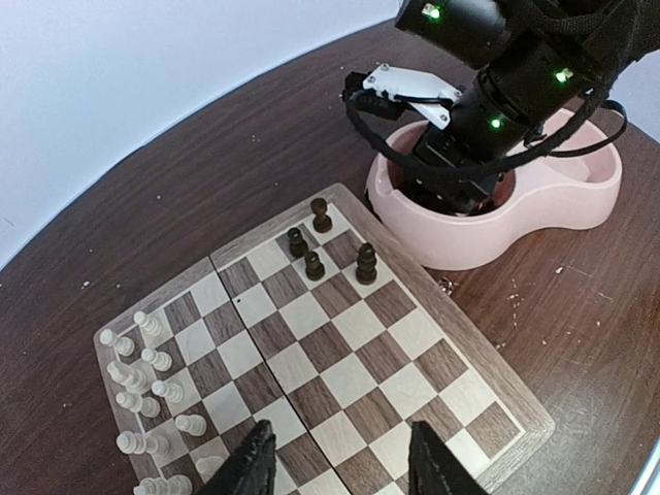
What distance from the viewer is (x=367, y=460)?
0.203 metres

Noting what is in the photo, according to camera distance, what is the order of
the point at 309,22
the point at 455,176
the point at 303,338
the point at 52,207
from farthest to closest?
the point at 309,22
the point at 52,207
the point at 303,338
the point at 455,176

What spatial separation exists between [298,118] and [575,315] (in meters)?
0.398

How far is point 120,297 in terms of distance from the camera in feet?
1.039

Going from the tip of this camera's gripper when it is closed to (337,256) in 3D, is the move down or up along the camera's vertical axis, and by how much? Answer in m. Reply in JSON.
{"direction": "up", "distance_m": 0.054}

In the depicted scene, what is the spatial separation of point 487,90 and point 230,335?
0.847 feet

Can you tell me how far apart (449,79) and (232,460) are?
0.538 meters

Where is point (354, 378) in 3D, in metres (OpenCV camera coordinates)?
(0.010, 0.085, 0.234)

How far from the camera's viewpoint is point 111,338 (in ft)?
0.766

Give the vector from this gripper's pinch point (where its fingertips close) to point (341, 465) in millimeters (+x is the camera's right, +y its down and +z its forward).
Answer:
(1, 85, 110)

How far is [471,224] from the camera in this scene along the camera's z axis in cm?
25.9

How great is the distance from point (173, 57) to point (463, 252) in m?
0.481

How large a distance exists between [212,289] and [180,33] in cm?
39.8

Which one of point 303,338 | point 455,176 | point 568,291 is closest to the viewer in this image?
point 455,176

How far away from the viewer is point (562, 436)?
0.211m

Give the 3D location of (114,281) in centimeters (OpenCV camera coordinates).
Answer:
(-24.8, 2.6, 32.8)

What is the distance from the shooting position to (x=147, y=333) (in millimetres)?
260

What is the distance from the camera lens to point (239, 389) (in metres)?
0.236

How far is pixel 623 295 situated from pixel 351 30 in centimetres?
64.5

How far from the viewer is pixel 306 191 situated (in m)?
0.362

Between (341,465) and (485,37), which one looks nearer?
(485,37)

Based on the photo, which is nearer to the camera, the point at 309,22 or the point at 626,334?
the point at 626,334

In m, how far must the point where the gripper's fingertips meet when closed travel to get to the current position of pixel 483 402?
0.165

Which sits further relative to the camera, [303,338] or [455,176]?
[303,338]

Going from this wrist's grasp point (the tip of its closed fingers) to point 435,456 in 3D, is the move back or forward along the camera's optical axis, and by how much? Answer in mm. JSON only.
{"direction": "back", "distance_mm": 22}

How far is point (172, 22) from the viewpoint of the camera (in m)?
0.383

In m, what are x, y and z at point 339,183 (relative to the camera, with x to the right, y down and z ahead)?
(0.000, -0.080, 0.364)
